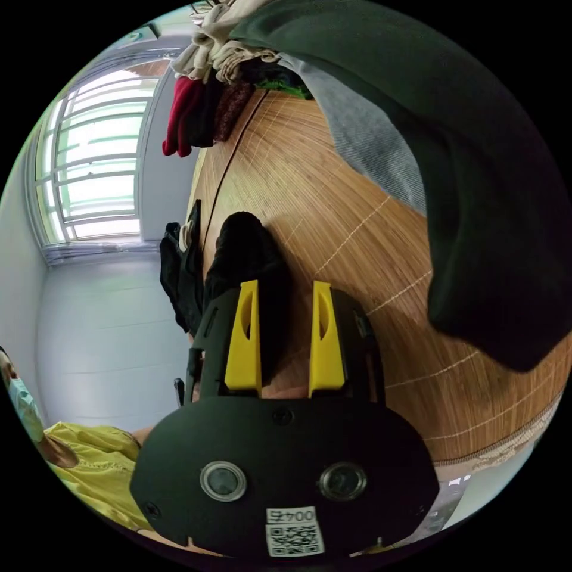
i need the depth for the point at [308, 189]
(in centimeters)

17.1 centimeters

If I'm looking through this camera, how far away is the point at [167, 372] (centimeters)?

143.7 centimeters

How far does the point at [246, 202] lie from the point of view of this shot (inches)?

11.3 inches

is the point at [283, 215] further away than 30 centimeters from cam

Nope

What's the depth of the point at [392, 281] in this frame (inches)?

4.5 inches

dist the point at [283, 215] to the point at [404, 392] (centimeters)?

23.8 centimeters

